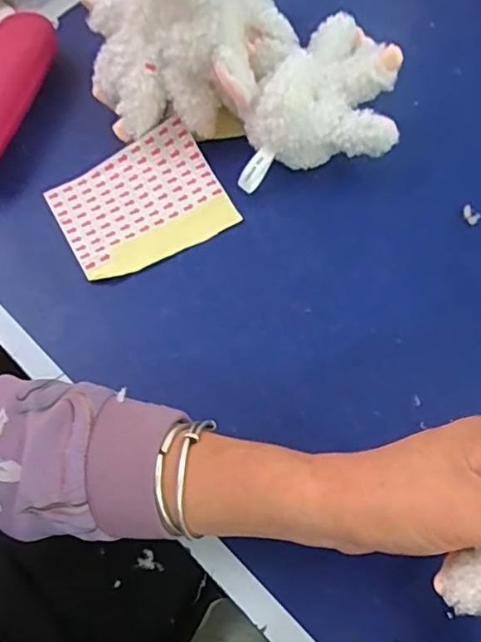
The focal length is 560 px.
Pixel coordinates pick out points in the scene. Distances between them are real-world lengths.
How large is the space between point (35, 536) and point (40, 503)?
46mm

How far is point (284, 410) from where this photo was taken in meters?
0.368

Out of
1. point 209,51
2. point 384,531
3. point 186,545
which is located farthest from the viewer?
point 209,51

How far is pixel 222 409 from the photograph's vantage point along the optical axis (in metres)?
0.368

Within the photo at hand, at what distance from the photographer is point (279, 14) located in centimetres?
48.8

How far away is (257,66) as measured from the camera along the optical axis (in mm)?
462

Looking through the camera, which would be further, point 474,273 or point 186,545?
point 474,273

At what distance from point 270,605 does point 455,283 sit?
260 millimetres

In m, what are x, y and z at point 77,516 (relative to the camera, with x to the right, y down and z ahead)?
(-0.090, 0.109, 0.289)

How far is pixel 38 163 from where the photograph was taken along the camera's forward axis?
18.60 inches

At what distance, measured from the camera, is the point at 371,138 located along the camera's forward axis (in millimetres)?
432

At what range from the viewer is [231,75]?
0.427 m

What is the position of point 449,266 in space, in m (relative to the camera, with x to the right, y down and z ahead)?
(0.149, -0.031, 0.425)

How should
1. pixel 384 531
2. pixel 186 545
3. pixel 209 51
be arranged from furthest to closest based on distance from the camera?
pixel 209 51 > pixel 186 545 > pixel 384 531

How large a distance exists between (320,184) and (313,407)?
0.574 feet

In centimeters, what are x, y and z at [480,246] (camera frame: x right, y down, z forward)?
(17.2, -4.5, 43.2)

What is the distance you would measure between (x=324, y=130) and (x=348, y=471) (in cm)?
26.1

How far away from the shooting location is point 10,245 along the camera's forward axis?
17.52 inches

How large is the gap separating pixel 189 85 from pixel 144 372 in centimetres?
20.8

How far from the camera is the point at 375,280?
415 mm

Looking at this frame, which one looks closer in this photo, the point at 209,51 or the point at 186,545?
the point at 186,545

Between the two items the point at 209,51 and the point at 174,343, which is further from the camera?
the point at 209,51

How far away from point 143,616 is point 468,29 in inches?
21.47
